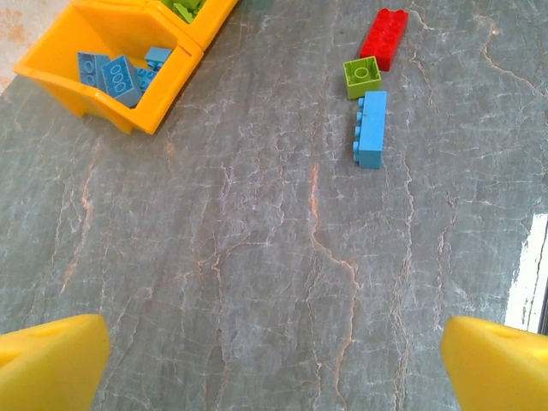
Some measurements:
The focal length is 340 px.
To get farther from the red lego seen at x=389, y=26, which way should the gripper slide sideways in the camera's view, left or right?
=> left
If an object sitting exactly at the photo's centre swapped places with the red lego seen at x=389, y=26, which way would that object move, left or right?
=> right
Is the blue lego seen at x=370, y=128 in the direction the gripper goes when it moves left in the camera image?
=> no
